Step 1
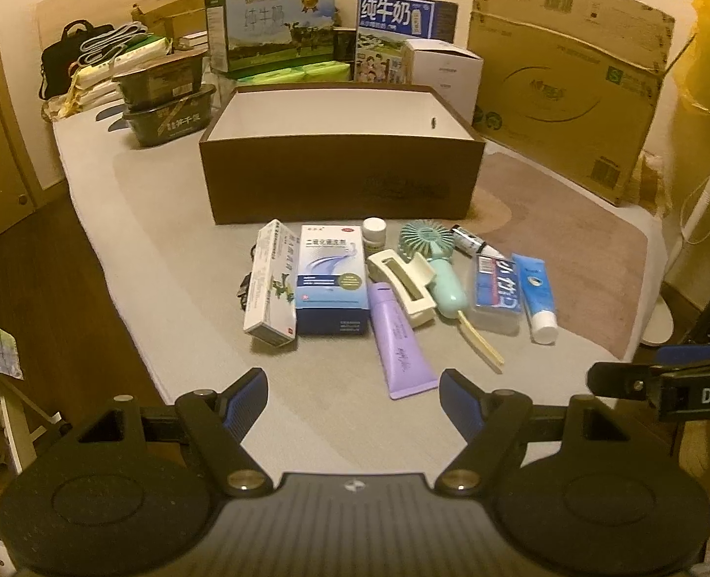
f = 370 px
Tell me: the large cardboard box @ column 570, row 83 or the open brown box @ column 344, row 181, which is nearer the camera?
the open brown box
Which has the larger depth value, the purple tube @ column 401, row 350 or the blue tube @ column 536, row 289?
the blue tube
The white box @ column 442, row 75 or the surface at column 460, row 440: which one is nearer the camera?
the surface at column 460, row 440
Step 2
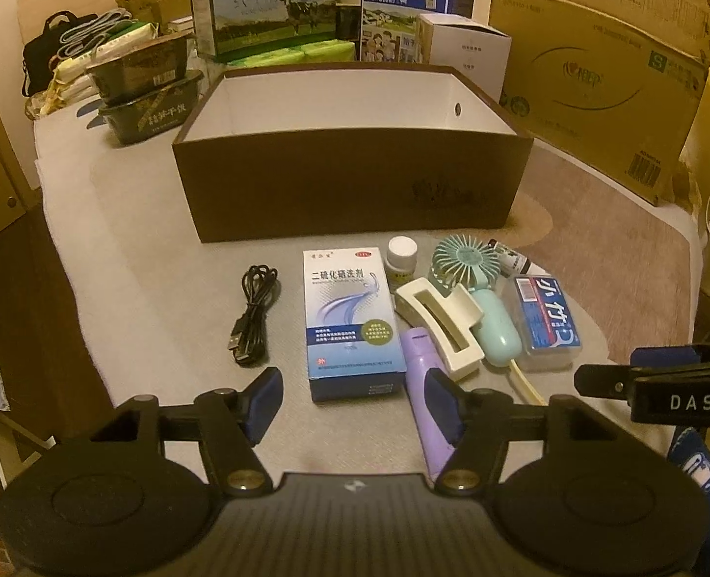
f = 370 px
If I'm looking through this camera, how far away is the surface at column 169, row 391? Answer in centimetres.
26 cm
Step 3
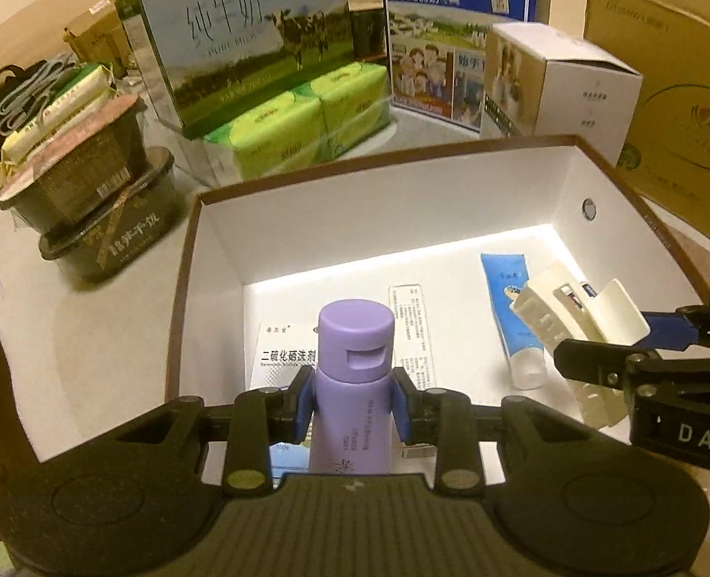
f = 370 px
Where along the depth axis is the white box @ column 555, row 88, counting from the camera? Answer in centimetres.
26 cm
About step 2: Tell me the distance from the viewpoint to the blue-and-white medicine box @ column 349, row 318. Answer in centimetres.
26 cm
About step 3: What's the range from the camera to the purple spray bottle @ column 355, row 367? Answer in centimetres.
12 cm
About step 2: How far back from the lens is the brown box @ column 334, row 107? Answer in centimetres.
49 cm
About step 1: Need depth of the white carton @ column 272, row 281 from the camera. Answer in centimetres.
32 cm
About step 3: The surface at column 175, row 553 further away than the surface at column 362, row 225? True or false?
false
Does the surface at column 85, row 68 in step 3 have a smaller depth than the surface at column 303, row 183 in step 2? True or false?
false
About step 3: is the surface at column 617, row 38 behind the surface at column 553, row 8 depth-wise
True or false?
false
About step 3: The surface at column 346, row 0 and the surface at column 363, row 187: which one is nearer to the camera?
the surface at column 363, row 187
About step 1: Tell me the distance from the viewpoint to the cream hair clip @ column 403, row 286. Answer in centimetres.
37 cm
